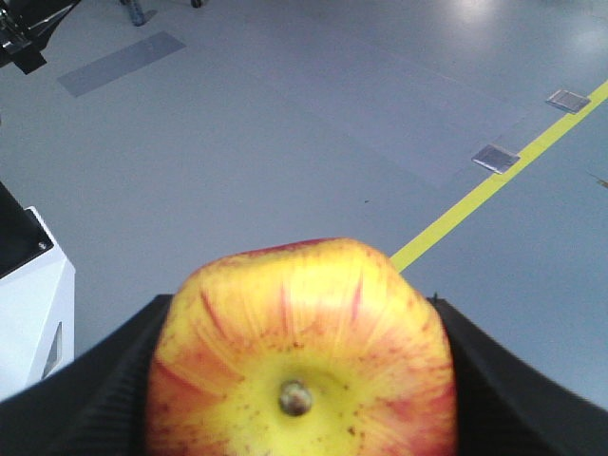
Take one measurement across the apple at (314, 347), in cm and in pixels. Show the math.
Real size ≈ 5.8 cm
Edge pixels: (157, 347), (448, 347)
Apparent size = 448 - 157 = 291 px
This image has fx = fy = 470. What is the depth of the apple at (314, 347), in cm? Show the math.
Distance = focal length · real size / apparent size = 470 · 5.8 / 291 = 9.4 cm
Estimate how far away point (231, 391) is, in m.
0.09
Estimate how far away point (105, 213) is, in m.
1.65
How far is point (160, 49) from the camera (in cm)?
242.6
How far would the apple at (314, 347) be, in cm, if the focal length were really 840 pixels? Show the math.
Distance = focal length · real size / apparent size = 840 · 5.8 / 291 = 16.7 cm
